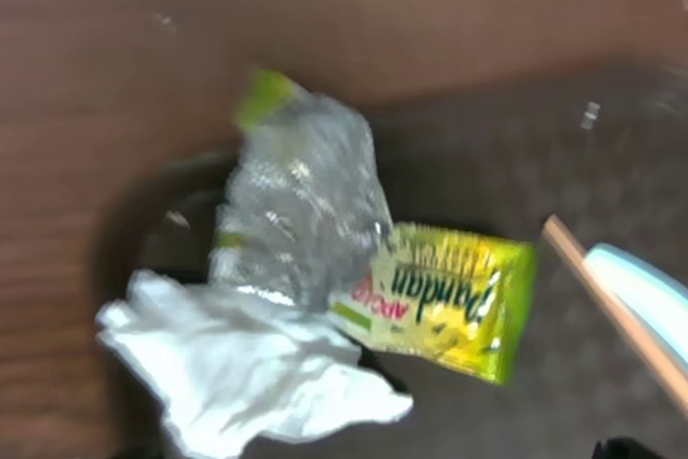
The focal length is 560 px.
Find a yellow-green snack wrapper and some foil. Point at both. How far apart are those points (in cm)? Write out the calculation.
Yellow-green snack wrapper: pixel (442, 301), depth ~ 22.5 cm
Foil: pixel (293, 209), depth ~ 22.1 cm
Offset in the image plane ~ 6.9 cm
Depth offset = 22.5 - 22.1 = 0.4 cm
Distance = sqrt(offset in the image plane**2 + depth offset**2) = sqrt(6.9**2 + 0.4**2) = 6.9 cm
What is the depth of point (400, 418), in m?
0.227
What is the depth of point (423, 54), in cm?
26.9
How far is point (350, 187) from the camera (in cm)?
22.4
